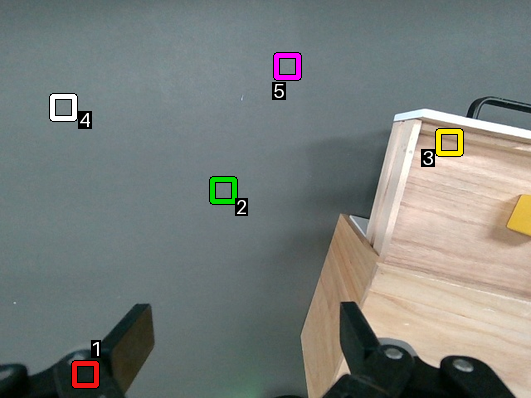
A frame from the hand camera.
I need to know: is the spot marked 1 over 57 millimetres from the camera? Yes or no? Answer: yes
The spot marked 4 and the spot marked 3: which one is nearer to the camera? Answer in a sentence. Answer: For the spot marked 4 versus the spot marked 3, closer to the camera is the spot marked 3.
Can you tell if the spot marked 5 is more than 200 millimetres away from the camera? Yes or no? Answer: yes
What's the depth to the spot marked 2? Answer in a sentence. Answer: The distance from the camera to the spot marked 2 is 552 millimetres.
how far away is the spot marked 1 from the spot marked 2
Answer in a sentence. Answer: The straight-line distance between the spot marked 2 and the spot marked 1 is 462 millimetres.
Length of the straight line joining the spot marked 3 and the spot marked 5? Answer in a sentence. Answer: The real-world distance between the spot marked 3 and the spot marked 5 is approximately 261 millimetres.
